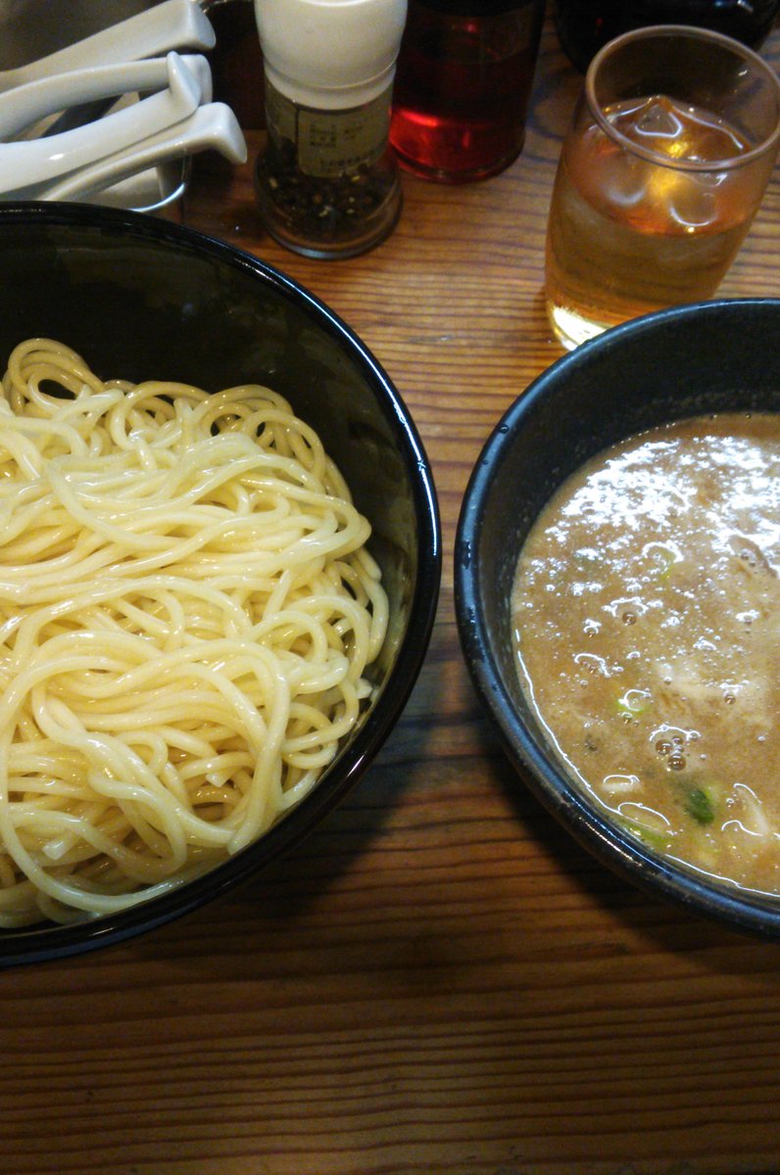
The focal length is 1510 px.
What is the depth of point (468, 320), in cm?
57.5
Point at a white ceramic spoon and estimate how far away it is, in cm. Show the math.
Location: (152, 154)
Opposite edges: (6, 199), (236, 123)
Apparent size = √((236 − 6)² + (199 − 123)²) = 242 px
True size ≈ 8.1 cm
Depth = focal length × true size / apparent size = 1510 × 8.1 / 242 = 50.5 cm
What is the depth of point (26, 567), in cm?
45.9
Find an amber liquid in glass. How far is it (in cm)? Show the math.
Location: (643, 217)
Opposite edges: (560, 337), (713, 114)
Apparent size = √((713 − 560)² + (337 − 114)²) = 270 px
True size ≈ 9.4 cm
Depth = focal length × true size / apparent size = 1510 × 9.4 / 270 = 52.6 cm
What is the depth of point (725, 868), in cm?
43.2
